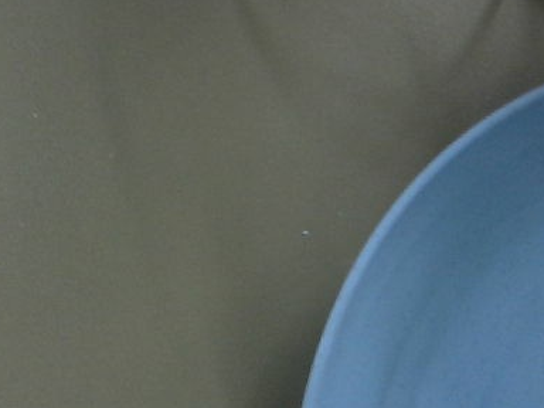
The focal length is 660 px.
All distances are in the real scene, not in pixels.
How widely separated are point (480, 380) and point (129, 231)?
3.93 inches

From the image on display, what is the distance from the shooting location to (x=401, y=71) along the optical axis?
194 mm

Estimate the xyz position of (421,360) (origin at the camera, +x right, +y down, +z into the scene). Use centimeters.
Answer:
(3.7, 3.9, 16.3)

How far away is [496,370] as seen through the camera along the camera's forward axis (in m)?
0.166

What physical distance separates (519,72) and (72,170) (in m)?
0.132

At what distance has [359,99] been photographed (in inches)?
7.54

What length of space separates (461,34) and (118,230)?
116 mm

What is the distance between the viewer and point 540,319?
0.171 m

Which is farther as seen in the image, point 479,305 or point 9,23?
point 9,23

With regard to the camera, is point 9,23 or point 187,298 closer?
point 187,298

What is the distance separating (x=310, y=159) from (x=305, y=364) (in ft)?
0.186

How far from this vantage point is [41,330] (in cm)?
17.1

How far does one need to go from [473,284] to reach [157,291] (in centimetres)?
8.3

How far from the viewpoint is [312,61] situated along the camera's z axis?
19.5 centimetres

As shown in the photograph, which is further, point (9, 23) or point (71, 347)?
point (9, 23)

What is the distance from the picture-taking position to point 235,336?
17.2 centimetres

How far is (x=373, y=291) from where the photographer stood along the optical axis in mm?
161

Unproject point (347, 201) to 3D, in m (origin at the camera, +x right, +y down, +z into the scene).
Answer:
(0.021, -0.001, 0.183)

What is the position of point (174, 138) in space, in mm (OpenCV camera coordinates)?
(-27, -19, 187)

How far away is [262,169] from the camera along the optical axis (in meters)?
0.185

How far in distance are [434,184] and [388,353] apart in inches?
1.71
